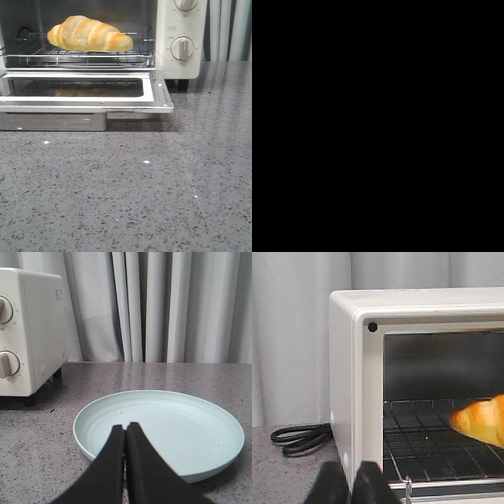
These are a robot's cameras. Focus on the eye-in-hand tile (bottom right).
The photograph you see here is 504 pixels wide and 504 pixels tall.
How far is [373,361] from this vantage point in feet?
1.30

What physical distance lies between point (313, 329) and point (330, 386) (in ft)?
0.51

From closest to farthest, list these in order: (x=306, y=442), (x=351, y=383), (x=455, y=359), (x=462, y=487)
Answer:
1. (x=351, y=383)
2. (x=462, y=487)
3. (x=306, y=442)
4. (x=455, y=359)

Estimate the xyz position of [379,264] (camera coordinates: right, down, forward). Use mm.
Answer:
(2, -166, 699)

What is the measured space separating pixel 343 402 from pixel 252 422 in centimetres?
28.2

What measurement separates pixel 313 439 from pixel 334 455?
4.2cm

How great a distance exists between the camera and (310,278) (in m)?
0.68

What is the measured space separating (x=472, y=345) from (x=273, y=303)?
0.29 m

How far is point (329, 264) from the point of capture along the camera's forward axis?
25.89 inches

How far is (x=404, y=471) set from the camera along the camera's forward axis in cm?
49.4

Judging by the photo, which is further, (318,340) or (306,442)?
(318,340)

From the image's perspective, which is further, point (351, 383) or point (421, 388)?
point (421, 388)

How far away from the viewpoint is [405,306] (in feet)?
1.29

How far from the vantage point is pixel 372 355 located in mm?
397

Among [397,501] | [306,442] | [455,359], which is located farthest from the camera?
[455,359]

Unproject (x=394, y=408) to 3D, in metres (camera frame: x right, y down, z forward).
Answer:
(0.021, 0.041, 0.643)

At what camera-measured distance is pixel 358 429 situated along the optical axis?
409mm

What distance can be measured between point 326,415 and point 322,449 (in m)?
0.10

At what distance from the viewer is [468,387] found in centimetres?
67.7

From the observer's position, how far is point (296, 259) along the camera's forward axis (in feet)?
2.21

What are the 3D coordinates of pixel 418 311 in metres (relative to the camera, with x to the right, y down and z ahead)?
(0.032, -0.054, 0.386)

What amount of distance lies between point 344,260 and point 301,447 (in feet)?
0.88

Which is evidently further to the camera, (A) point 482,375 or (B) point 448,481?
(A) point 482,375
